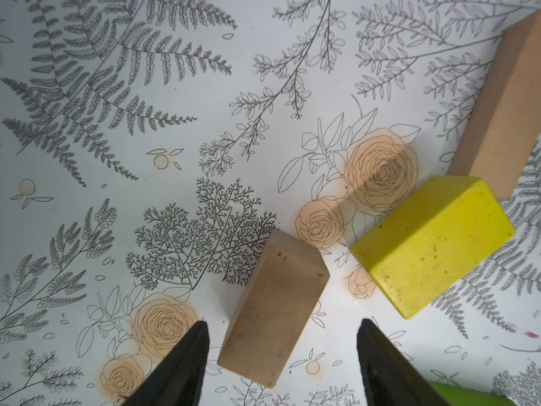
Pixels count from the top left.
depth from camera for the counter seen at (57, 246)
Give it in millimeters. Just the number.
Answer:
131
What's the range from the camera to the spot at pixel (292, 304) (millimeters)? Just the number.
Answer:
102
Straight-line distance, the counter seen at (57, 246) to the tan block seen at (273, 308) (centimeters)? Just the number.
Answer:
12.5
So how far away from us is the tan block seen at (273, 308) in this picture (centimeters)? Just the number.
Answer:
10.3
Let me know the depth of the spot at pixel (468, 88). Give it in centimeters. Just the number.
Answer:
11.2
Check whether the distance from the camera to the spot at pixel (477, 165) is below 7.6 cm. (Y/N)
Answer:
N
